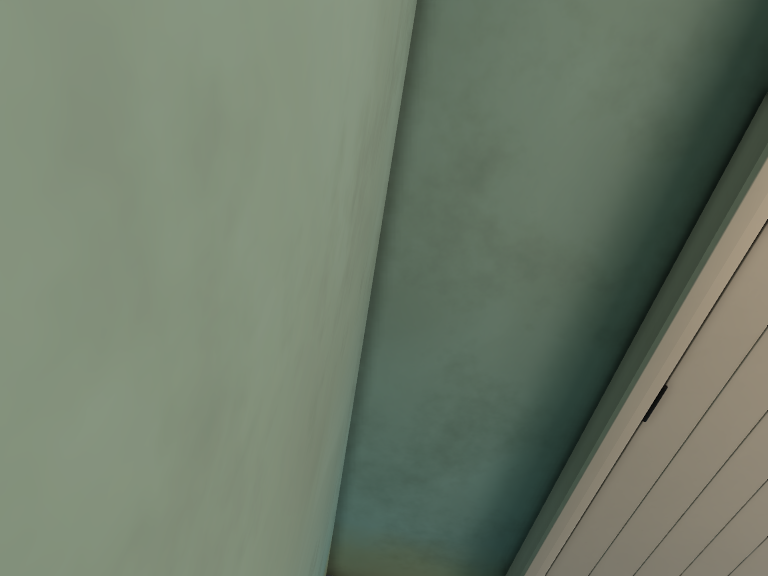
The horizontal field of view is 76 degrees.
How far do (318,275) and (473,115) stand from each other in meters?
0.593

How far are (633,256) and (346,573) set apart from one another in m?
1.313

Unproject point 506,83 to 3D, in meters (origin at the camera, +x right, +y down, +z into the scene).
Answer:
(0.188, -0.315, 0.759)

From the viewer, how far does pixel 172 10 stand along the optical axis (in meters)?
0.084

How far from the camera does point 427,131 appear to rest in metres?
0.811

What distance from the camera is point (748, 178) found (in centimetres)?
68.5

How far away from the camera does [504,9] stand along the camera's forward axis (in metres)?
0.707

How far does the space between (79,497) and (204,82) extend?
81 mm

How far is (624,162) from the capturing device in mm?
800

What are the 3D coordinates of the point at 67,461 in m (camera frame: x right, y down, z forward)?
(-0.050, 0.028, 0.078)

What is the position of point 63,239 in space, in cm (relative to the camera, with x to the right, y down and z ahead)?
(-4.4, -0.7, 6.8)

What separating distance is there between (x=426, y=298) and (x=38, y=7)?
0.937 m

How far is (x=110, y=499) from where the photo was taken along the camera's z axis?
95 millimetres

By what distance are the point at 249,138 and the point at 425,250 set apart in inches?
31.62

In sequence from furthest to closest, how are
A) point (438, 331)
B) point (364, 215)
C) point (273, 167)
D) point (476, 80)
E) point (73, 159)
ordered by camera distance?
point (438, 331) > point (476, 80) > point (364, 215) > point (273, 167) > point (73, 159)

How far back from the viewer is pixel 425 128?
0.809 meters

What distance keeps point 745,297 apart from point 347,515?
1116 millimetres

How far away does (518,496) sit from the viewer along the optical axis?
1.271 m

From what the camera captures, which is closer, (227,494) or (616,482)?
(227,494)

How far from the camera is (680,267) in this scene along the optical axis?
857mm

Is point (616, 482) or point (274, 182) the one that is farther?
point (616, 482)

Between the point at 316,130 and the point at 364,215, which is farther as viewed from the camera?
the point at 364,215

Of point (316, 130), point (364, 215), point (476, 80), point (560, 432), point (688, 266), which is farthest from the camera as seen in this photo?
point (560, 432)
